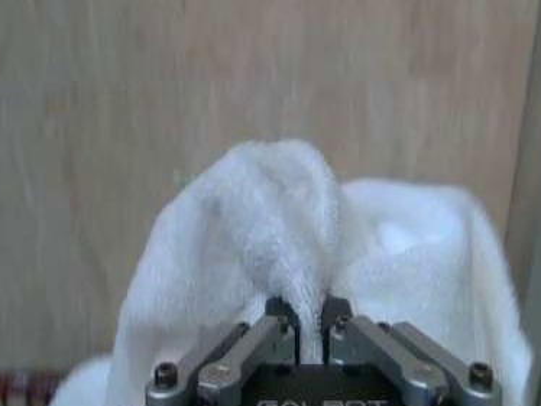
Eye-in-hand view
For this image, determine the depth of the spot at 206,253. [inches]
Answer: 8.5 in
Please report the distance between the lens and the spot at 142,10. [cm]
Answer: 32.9 cm
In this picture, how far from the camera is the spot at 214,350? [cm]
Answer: 15.1 cm
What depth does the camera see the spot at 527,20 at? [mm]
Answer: 312 mm
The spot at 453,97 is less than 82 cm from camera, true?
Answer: Yes
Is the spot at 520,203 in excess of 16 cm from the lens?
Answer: Yes
